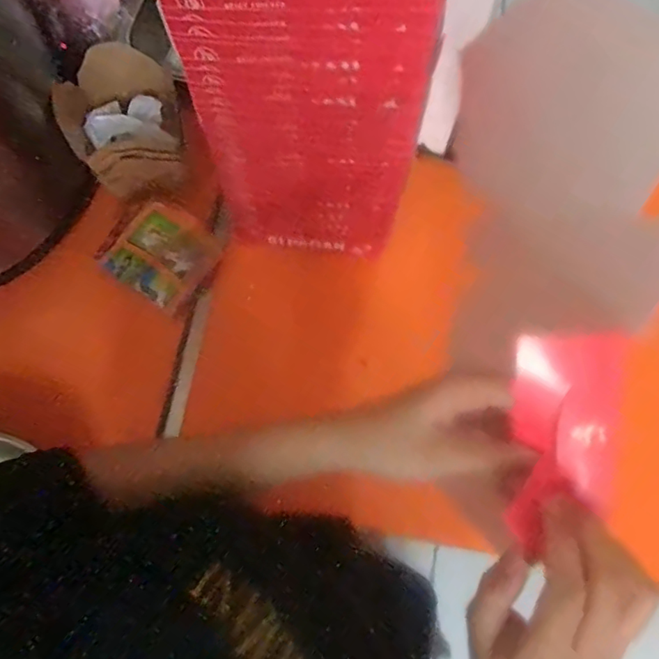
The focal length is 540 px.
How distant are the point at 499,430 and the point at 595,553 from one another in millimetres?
73

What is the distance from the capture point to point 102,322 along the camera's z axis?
641mm

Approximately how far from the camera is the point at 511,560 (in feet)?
0.900

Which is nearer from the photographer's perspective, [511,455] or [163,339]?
[511,455]

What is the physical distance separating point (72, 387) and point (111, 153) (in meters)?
0.274

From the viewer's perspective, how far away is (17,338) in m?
0.628

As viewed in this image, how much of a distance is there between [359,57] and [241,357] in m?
0.368

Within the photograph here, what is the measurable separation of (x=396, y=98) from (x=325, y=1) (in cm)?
9.1

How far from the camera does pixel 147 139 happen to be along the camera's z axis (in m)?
0.590

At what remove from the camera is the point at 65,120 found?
1.943 ft

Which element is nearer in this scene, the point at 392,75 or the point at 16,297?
the point at 392,75

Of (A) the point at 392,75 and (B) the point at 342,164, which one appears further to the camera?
(B) the point at 342,164

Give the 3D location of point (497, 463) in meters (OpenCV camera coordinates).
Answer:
(0.091, 0.073, 0.294)

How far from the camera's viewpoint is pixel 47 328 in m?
0.635

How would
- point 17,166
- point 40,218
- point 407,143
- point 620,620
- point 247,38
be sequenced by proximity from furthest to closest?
point 40,218 > point 17,166 > point 407,143 > point 247,38 > point 620,620

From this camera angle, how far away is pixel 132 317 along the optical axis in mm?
642

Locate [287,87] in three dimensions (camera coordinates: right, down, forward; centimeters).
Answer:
(-3.1, -17.7, 39.5)

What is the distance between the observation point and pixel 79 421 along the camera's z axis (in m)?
0.638

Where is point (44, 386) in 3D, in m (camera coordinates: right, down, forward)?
(-0.336, 0.068, 0.636)

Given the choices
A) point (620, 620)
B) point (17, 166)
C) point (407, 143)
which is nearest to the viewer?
point (620, 620)

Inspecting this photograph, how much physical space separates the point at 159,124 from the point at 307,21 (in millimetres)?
319

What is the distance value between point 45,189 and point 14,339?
0.177 m

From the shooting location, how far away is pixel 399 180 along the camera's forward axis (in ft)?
1.644
